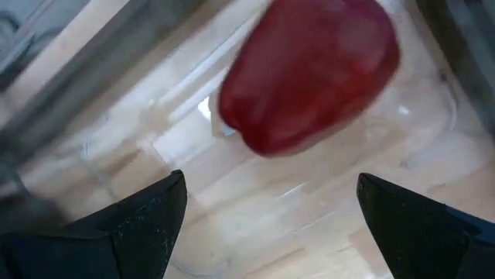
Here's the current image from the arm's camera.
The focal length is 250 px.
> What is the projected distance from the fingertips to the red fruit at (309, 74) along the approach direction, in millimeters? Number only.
15
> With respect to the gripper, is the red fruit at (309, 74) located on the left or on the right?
right
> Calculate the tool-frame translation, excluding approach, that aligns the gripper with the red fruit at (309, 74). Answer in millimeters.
right by 16, then up by 45
